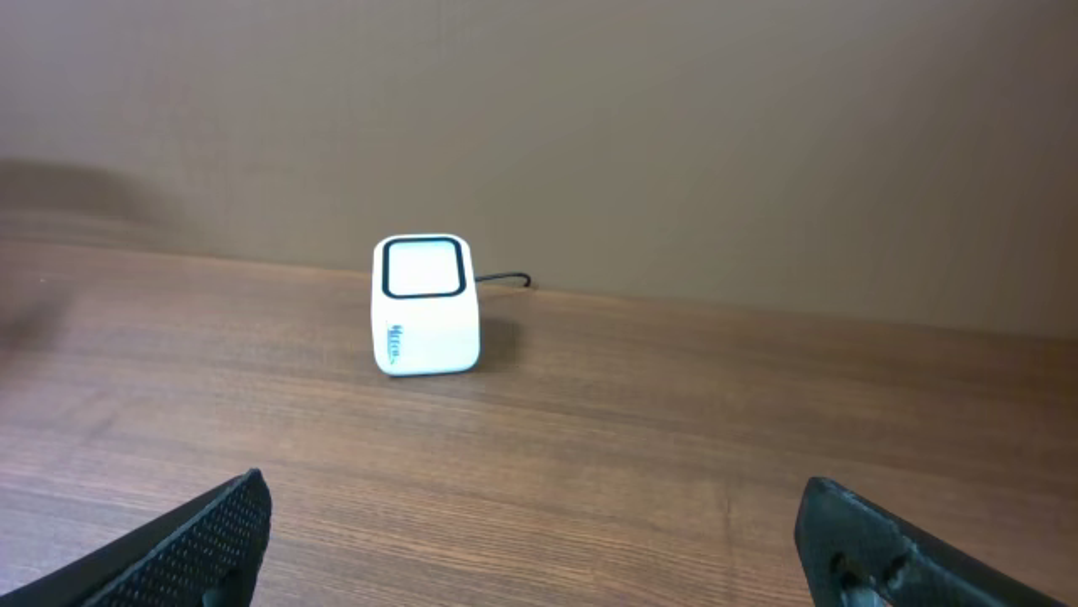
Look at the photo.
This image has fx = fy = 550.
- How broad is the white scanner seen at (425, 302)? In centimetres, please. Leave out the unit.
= 8.7
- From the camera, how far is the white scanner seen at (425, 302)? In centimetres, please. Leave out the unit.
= 45.9
